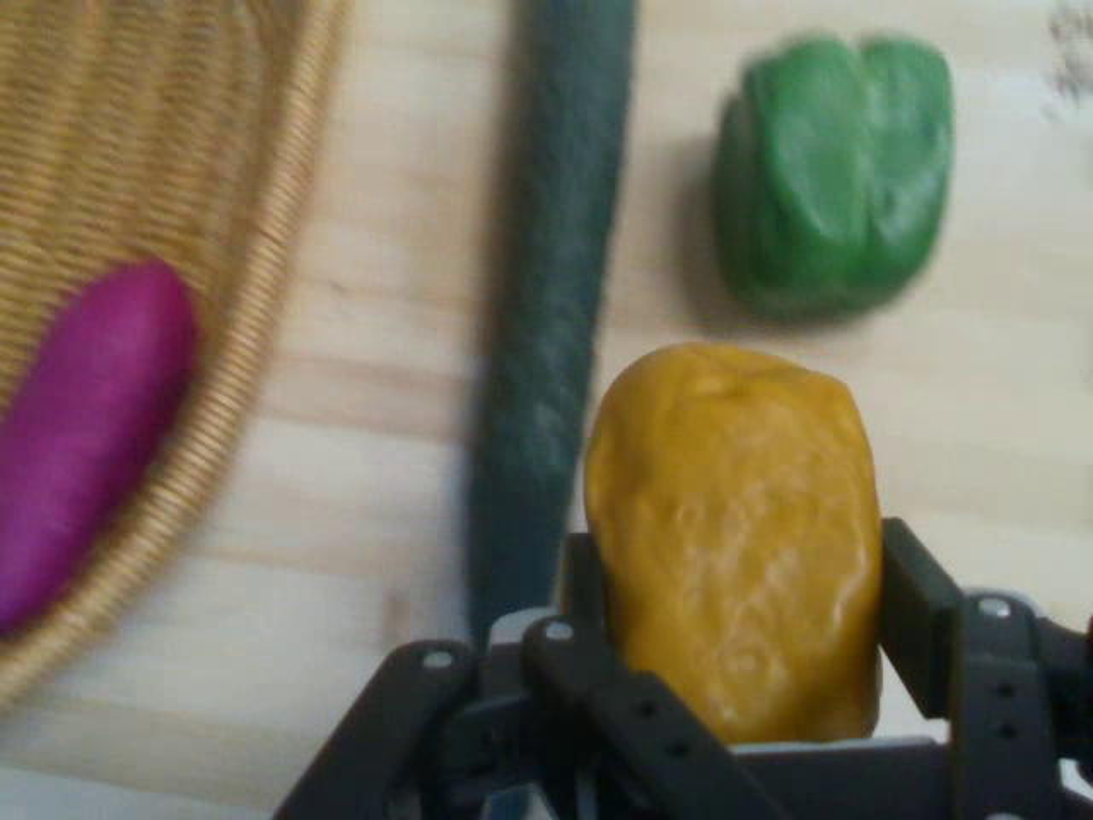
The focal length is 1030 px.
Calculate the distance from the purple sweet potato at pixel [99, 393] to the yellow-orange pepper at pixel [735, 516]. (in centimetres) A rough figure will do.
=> about 21 cm
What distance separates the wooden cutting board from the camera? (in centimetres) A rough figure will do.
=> about 33 cm
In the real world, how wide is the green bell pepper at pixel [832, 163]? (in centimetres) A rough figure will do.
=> about 7 cm
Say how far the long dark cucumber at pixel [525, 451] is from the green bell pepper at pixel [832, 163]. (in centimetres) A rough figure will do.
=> about 12 cm
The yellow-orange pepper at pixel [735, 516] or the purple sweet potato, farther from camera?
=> the purple sweet potato
